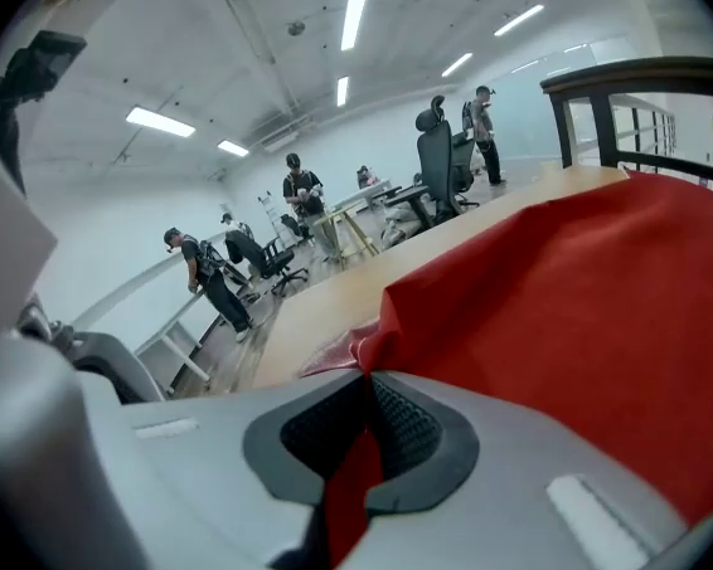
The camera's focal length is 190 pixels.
> Please report the distance between the lens and point <392, 120>. (Unit: centimeters) No need to be exact.
442
> Tell me how far it is between point <272, 297> and point <328, 149>. (Unit: centimeters) No need to be exact.
445
> How much farther into the scene does point <313, 152> lie than point <272, 297>, in centimeters? No need to be exact.
173
> Find the distance between point <415, 107> and the camera. (Unit: centimeters) No need to be exact.
425
> At what distance from the camera does point <382, 167> appear, in centimeters? No need to be exact.
500
